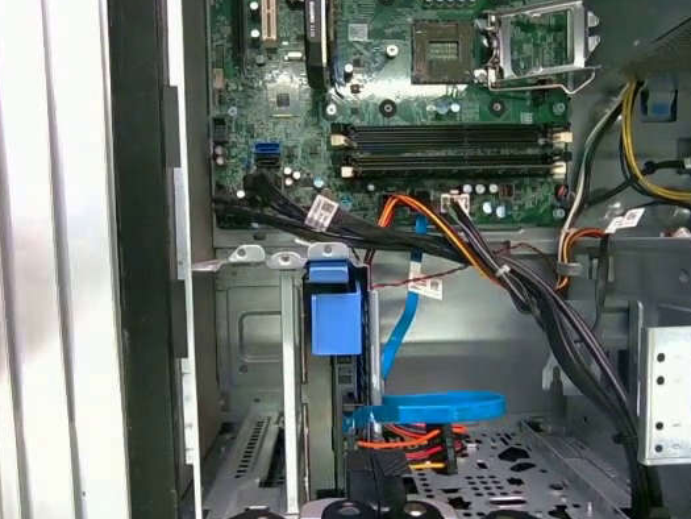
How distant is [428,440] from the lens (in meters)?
0.235

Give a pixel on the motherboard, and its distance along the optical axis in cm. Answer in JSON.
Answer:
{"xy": [446, 98], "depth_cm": 36.1}

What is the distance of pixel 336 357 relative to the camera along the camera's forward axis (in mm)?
226

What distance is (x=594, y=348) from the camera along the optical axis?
0.278 meters

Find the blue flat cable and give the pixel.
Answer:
(428, 409)

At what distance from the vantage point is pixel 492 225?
1.198 ft

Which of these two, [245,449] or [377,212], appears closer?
[245,449]

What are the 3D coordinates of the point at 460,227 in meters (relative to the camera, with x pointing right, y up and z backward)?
(0.070, 0.019, -0.319)

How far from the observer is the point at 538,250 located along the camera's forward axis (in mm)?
369

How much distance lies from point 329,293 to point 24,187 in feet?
0.910

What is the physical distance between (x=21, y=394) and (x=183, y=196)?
273mm

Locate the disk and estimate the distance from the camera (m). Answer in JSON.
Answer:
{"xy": [331, 319], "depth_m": 0.221}

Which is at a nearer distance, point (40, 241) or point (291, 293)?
point (291, 293)

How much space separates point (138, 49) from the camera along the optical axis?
19.9 centimetres

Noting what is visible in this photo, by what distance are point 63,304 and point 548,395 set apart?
0.362m

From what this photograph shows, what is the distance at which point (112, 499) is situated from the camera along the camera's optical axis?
0.380 meters

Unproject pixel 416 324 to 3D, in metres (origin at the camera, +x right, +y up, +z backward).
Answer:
(0.052, -0.048, -0.382)

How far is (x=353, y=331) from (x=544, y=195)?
0.210 meters

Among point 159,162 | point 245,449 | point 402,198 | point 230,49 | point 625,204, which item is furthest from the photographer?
point 625,204

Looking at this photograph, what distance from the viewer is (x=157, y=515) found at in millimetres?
205
